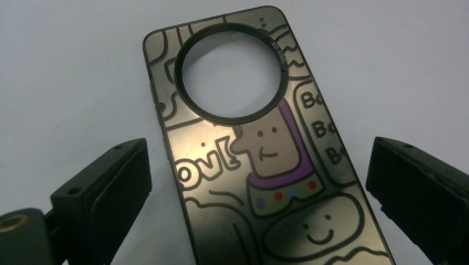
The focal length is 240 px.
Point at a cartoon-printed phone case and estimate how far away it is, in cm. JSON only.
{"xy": [275, 207], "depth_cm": 10.4}
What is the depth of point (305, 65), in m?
0.124
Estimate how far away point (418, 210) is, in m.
0.070
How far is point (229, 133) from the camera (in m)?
0.112
